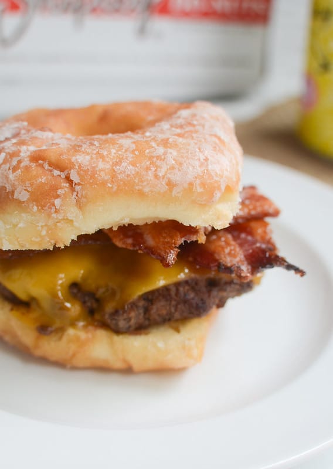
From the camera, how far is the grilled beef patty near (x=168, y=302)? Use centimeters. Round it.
28cm
